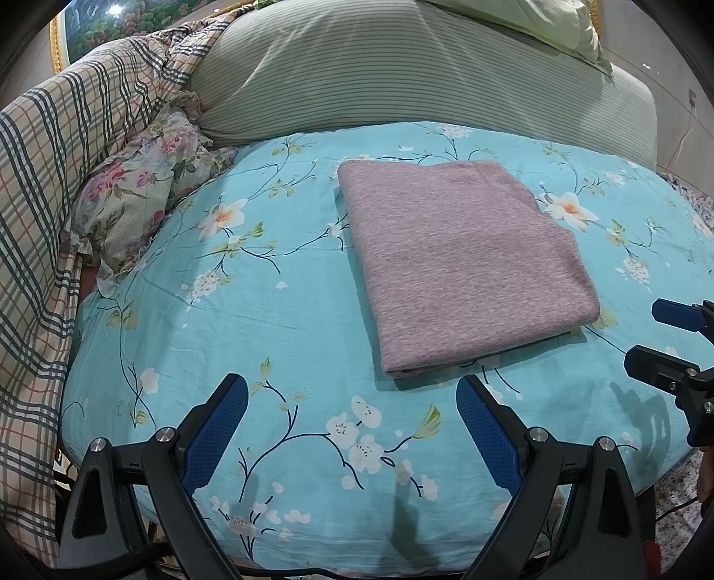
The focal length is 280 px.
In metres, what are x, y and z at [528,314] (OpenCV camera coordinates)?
(0.150, 0.012, 0.201)

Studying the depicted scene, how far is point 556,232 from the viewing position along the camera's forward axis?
0.241m

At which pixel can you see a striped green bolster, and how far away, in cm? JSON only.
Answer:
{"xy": [401, 75], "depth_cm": 43.5}

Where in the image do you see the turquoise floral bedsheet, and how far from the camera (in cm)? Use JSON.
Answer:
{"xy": [250, 321], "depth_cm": 27.1}

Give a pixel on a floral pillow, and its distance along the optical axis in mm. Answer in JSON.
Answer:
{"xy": [133, 196], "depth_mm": 358}

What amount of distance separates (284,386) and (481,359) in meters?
0.169

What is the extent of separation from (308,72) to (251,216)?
1.253ft

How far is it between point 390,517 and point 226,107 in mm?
752

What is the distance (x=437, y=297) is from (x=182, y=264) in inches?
13.78

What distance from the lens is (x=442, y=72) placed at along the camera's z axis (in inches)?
15.72

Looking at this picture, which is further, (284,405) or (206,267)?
(206,267)

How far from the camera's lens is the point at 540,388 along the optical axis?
0.606 feet

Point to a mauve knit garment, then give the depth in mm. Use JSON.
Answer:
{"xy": [459, 263], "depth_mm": 240}

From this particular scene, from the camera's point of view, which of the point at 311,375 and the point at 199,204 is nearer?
the point at 311,375

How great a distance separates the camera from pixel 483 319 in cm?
20.6

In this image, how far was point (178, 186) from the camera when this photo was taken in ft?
1.491

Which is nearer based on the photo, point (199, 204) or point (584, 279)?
point (584, 279)

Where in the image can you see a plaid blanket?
(53, 178)

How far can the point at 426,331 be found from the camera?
0.681ft

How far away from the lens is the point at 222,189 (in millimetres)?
467

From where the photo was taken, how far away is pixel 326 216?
371 mm

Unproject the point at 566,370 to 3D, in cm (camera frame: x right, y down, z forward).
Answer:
(19.3, 6.3, 18.7)
